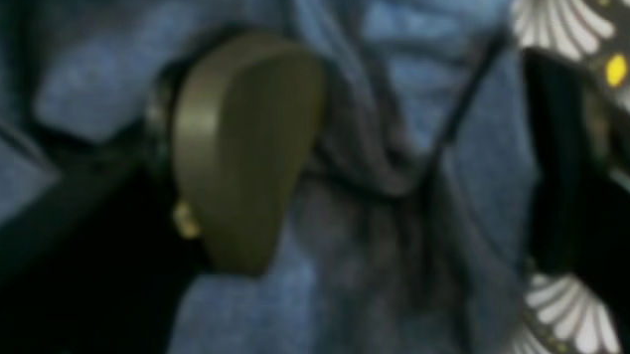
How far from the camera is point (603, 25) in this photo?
10.3 centimetres

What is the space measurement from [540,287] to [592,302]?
0.012 m

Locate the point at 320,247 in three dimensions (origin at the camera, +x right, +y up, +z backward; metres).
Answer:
(0.002, -0.014, -0.112)

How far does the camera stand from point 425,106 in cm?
9.9

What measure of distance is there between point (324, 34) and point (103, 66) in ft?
0.141

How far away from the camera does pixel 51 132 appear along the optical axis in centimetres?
11.5

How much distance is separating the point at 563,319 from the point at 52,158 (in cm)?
11.5

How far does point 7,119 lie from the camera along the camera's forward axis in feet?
0.372

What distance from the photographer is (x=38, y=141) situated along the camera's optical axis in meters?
0.115

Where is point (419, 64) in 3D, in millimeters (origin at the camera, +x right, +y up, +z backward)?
(19, 21, -97)

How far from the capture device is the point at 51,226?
2.83 inches

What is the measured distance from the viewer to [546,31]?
4.20 inches

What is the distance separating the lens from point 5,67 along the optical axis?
111 millimetres

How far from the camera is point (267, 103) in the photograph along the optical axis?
0.088m

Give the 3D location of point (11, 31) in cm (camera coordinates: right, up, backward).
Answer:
(-5.6, 2.8, -11.0)
